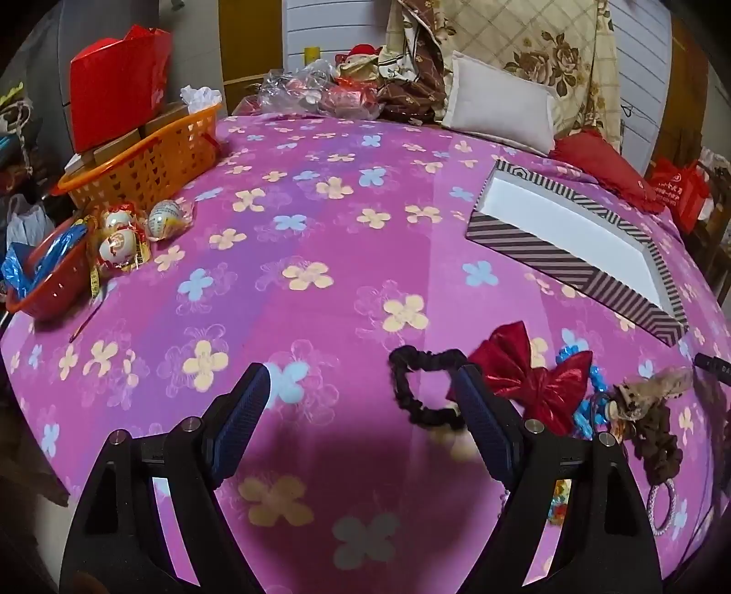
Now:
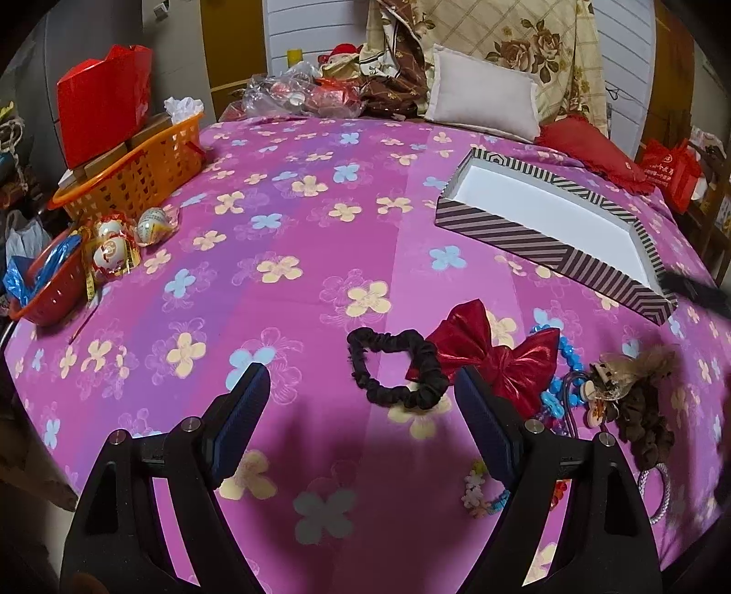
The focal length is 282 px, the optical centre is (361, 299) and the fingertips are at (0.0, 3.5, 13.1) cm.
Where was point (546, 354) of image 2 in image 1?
[578, 376]
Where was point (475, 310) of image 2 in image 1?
[518, 332]
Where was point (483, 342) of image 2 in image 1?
[523, 363]
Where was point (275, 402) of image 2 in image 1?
[309, 421]
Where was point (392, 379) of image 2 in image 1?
[433, 399]
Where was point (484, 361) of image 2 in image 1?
[524, 382]
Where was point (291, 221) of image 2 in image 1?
[317, 224]
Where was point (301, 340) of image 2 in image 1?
[336, 355]
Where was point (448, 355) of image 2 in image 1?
[491, 376]
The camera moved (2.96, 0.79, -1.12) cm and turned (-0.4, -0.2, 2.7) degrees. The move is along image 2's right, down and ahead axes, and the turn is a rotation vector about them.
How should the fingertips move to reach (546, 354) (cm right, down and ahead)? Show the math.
Match in image 1: (578, 376)
Lens distortion: too large to triangulate
Depth ≈ 15.8 cm
Right of the camera ≈ 12.5 cm
Down from the camera ≈ 3.7 cm
From the fingertips = (right, down, depth) - fingertips = (12.5, 3.7, 15.8) - (0.0, 3.5, 13.1) = (12.5, 0.2, 2.7) cm
If I closed now, would that point be between the fingertips? no
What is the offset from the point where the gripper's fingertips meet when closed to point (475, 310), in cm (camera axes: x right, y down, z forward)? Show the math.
Match in image 1: (518, 332)
Lens distortion: too large to triangulate
Depth ≈ 17.5 cm
Right of the camera ≈ 7.5 cm
Down from the camera ≈ 0.8 cm
From the fingertips = (right, down, depth) - fingertips = (7.5, 0.8, 17.5) - (0.0, 3.5, 13.1) = (7.5, -2.7, 4.4) cm
If I closed now, would that point be between the fingertips? no
